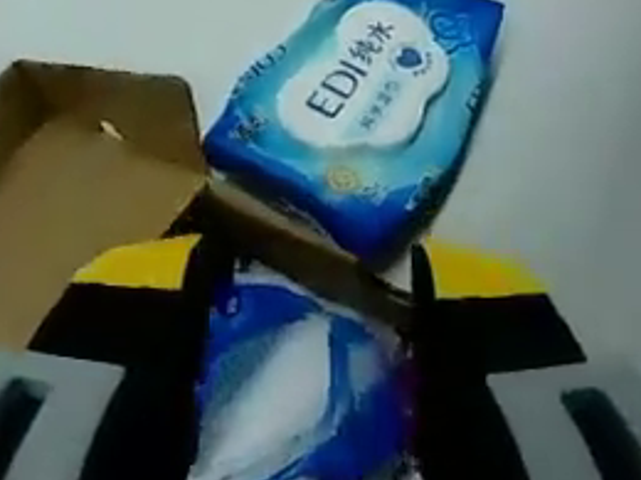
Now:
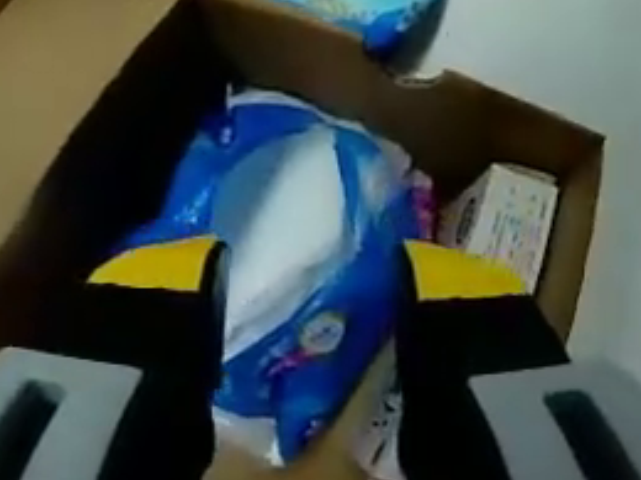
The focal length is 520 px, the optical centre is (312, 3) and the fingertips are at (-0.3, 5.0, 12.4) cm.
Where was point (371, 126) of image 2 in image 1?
[365, 313]
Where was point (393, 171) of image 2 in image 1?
[382, 354]
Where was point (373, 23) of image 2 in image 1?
[383, 201]
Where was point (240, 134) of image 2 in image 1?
[243, 310]
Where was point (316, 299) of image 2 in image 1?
[295, 466]
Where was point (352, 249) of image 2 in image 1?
[332, 425]
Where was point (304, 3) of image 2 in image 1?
[318, 175]
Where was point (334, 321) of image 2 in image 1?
out of view
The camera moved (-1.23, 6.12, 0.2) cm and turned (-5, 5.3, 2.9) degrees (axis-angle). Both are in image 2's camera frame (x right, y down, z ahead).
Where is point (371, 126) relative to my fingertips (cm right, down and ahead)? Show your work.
Match in image 1: (365, 313)
Lens distortion: too large to triangulate
Depth: about 19.0 cm
Right of the camera = (x - centre x) * depth / focal length = (371 - 312) * 19.0 / 520 = 2.2 cm
Down from the camera = (y - centre y) * depth / focal length = (126 - 3) * 19.0 / 520 = 4.5 cm
Offset = (right, down, depth) - fingertips = (2.2, 4.5, 19.0) - (-0.3, 5.0, 12.4) = (2.5, -0.5, 6.6) cm
If I closed now, would that point be between the fingertips? no
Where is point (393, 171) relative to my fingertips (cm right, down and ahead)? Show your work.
Match in image 1: (382, 354)
Lens distortion: too large to triangulate
Depth: about 18.2 cm
Right of the camera: about 3.0 cm
Down from the camera: about 6.1 cm
Offset = (right, down, depth) - fingertips = (3.0, 6.1, 18.2) - (-0.3, 5.0, 12.4) = (3.3, 1.1, 5.8) cm
If I closed now, would that point be between the fingertips? no
